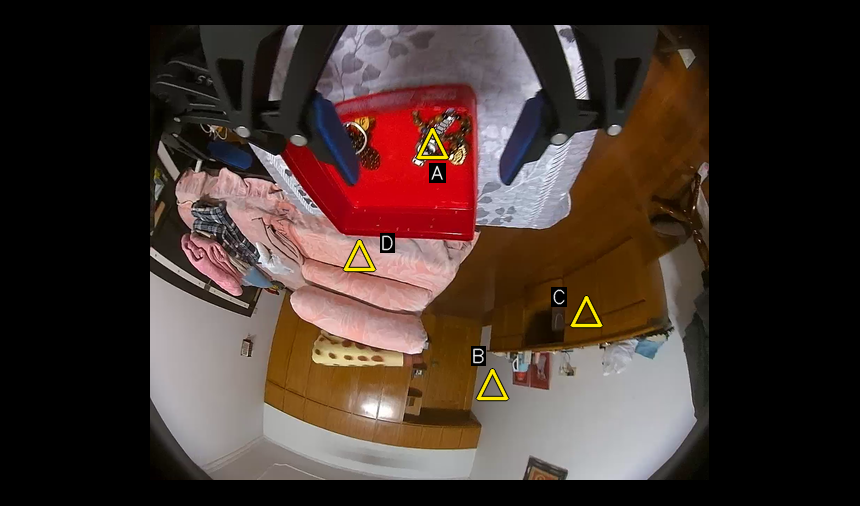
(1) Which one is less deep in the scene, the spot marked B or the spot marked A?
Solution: The spot marked A.
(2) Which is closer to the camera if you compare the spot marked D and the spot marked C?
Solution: The spot marked D.
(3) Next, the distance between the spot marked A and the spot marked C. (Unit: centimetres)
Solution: Approx. 156.9 cm.
